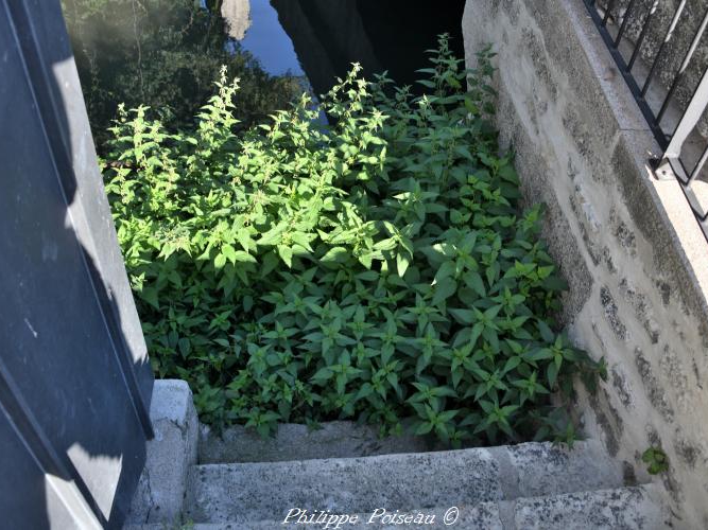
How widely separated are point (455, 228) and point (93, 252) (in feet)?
6.92

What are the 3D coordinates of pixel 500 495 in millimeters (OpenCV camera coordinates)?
(565, 891, 2822)

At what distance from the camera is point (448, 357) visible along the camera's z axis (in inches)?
127

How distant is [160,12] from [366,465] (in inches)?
257

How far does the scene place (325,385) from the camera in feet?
11.0

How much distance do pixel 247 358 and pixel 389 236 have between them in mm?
965

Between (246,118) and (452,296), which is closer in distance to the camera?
(452,296)

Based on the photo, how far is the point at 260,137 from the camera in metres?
4.72

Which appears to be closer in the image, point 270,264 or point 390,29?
point 270,264

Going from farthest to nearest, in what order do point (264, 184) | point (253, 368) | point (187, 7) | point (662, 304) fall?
point (187, 7)
point (264, 184)
point (253, 368)
point (662, 304)

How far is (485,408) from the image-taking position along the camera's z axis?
3.15 metres

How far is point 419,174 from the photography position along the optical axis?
4165 mm

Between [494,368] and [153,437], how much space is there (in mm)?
1477

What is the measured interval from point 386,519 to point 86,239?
1.32 m

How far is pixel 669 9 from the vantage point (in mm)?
3287

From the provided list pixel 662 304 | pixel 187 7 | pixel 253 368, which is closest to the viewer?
pixel 662 304

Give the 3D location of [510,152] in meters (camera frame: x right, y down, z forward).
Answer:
(0.91, -0.66, 4.26)

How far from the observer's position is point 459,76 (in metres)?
4.56

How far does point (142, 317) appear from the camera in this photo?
146 inches

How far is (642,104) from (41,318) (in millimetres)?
2399

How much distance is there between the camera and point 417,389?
3402mm

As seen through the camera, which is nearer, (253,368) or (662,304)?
(662,304)

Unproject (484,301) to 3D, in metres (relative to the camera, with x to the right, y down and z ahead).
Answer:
(0.61, 0.17, 3.40)
